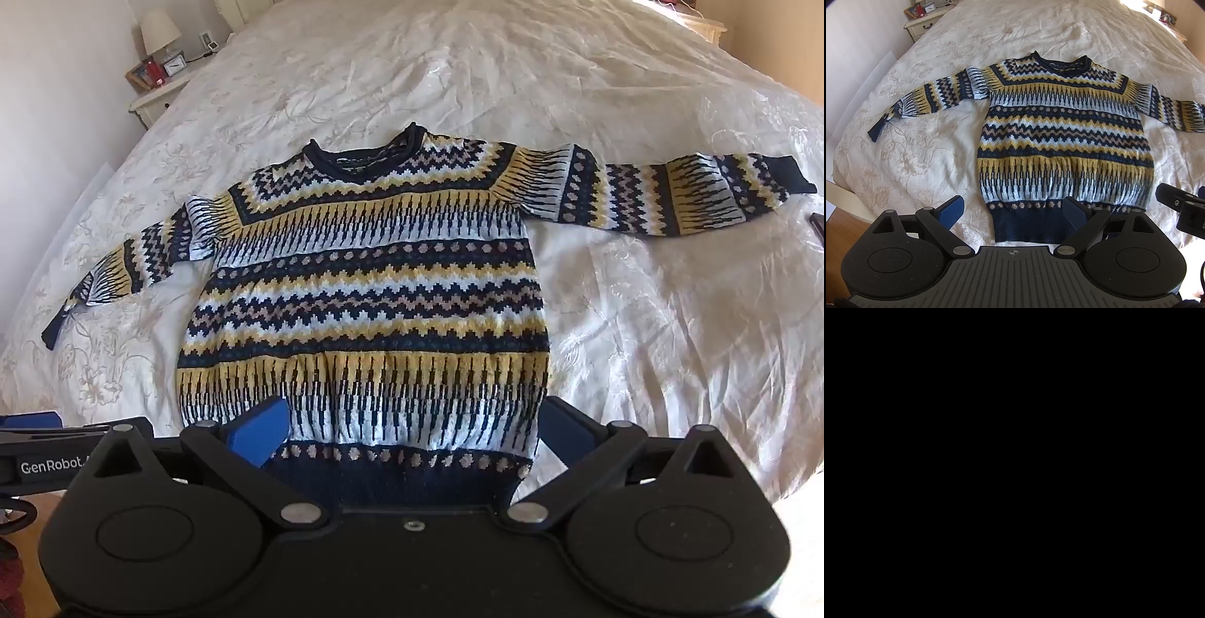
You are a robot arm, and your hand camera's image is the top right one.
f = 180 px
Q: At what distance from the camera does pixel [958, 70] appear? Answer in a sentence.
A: I'd say 0.50 metres.
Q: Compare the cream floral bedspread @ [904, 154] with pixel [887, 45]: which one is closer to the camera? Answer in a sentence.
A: The cream floral bedspread @ [904, 154] is closest.
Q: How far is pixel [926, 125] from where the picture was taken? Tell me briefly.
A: About 0.41 metres.
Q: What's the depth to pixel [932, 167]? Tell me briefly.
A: About 0.37 metres.
